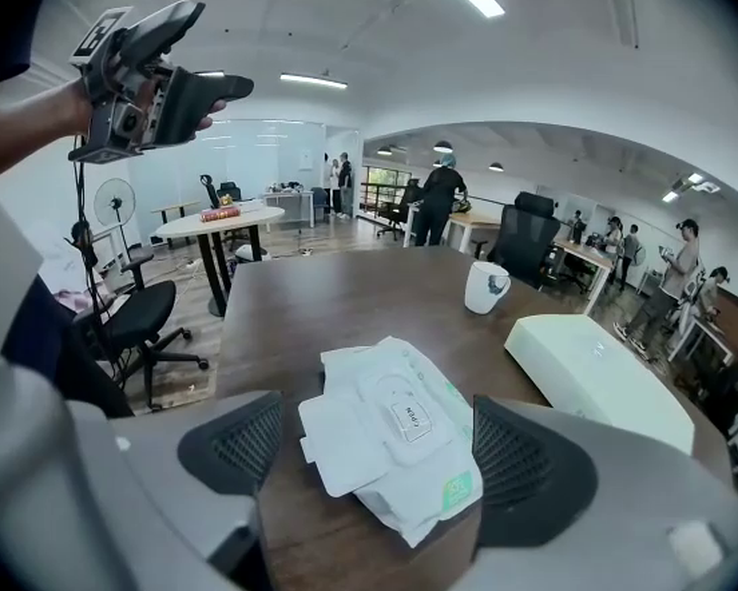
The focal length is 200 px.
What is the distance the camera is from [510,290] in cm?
50.7

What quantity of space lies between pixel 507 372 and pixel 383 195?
5558 mm

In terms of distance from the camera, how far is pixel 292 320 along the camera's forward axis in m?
0.338

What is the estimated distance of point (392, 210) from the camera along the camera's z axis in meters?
4.019

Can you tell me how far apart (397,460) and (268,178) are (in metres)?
5.436

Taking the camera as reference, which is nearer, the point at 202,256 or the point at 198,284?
the point at 202,256

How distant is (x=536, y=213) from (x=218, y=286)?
2669 millimetres

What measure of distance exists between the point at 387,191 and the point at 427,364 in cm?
556.1

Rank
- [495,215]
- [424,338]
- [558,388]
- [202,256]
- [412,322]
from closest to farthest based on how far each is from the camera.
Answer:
[558,388], [424,338], [412,322], [202,256], [495,215]

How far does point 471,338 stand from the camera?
1.060ft

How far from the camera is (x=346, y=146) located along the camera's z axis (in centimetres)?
473.6

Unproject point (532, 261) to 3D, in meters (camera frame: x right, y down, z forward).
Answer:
(1.390, -0.297, 1.417)

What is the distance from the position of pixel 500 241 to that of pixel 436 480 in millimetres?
1987

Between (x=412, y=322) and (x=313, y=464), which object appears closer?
(x=313, y=464)

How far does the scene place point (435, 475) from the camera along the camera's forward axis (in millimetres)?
125

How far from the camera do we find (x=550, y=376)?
20.3 centimetres

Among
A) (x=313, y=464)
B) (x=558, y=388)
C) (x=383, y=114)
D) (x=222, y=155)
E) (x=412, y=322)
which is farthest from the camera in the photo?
(x=383, y=114)

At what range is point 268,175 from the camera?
160.08 inches

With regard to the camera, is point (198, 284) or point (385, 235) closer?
point (198, 284)

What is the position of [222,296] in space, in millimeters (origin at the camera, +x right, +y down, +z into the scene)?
(-1195, 2, 1458)

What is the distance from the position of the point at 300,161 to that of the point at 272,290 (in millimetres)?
5245

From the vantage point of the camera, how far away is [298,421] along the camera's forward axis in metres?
0.189

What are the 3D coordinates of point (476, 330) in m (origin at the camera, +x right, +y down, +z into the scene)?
(0.200, 0.066, 0.344)
